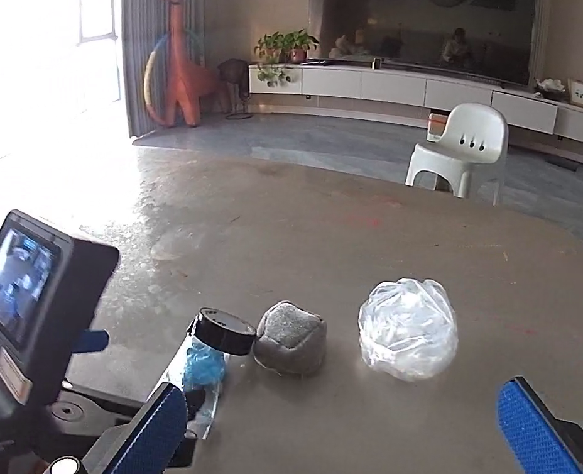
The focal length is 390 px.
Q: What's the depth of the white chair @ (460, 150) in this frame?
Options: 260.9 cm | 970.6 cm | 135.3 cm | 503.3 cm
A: 135.3 cm
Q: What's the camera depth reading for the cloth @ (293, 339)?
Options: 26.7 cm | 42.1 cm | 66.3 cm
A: 26.7 cm
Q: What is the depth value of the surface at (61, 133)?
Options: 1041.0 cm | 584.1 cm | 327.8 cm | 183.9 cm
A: 327.8 cm
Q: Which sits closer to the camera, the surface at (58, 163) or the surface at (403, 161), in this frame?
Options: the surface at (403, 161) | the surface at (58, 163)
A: the surface at (58, 163)
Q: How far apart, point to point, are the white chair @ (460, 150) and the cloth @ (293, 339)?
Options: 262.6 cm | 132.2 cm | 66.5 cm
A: 132.2 cm
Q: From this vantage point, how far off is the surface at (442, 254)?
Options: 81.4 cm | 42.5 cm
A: 42.5 cm
